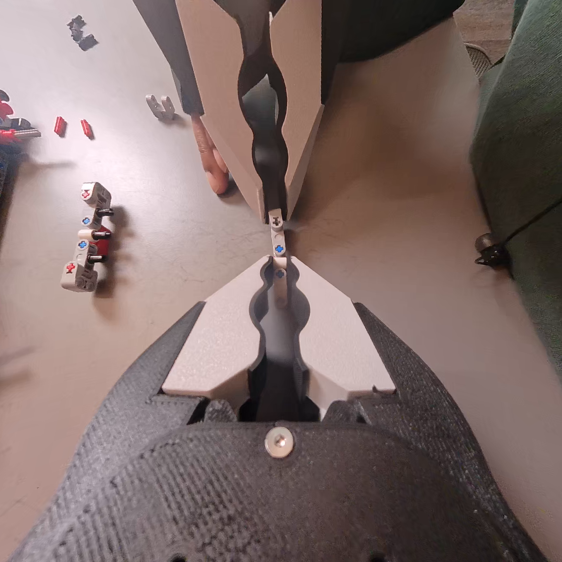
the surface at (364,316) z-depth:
8.9 centimetres
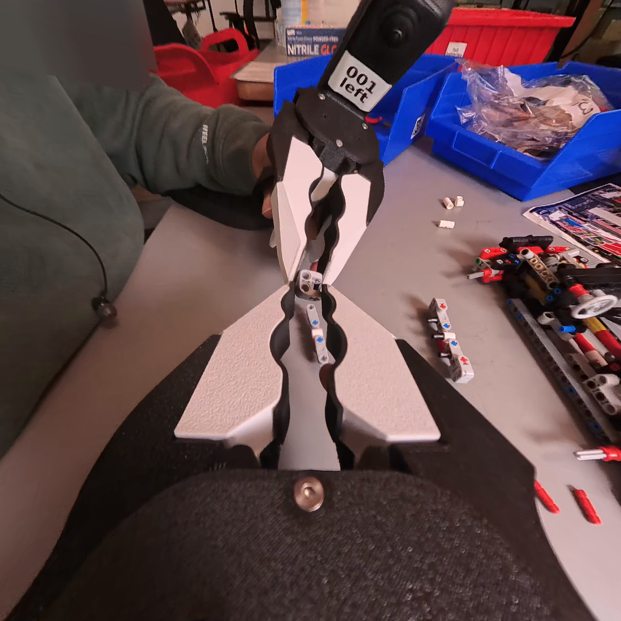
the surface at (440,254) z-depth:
28.5 centimetres
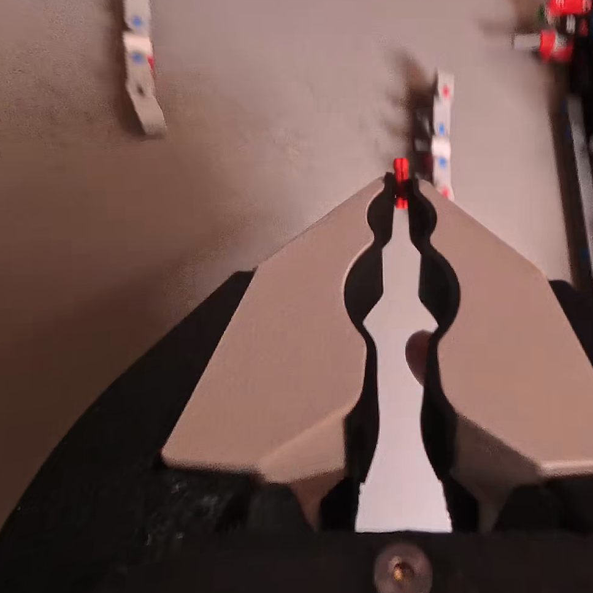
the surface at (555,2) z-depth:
20.8 centimetres
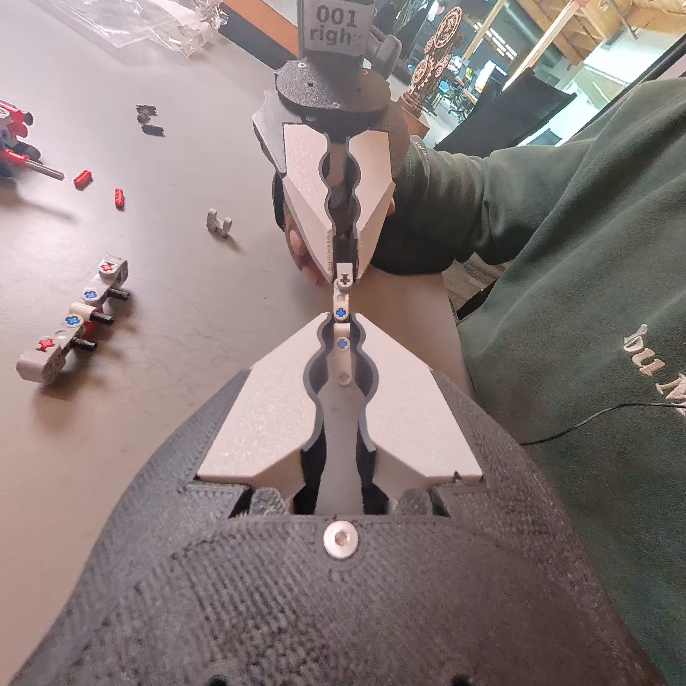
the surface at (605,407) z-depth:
19.4 centimetres
